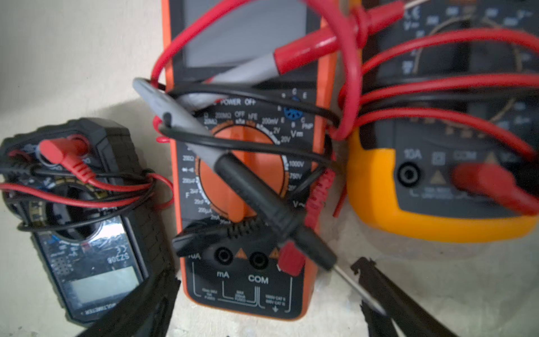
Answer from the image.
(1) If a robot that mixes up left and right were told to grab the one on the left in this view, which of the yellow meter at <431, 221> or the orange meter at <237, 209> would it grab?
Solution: The yellow meter.
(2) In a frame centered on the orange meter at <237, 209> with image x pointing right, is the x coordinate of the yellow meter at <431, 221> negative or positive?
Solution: Positive.
